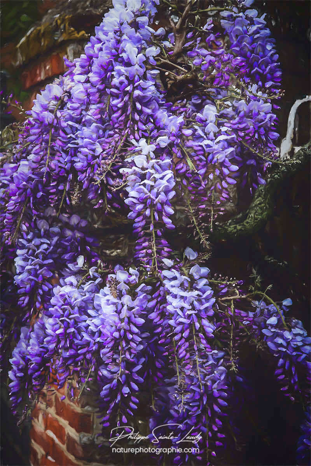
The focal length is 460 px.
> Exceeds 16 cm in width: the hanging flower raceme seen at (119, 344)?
Nope.
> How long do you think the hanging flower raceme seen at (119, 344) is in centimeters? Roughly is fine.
27 cm.
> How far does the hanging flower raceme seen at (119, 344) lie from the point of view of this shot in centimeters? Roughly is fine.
77 cm.
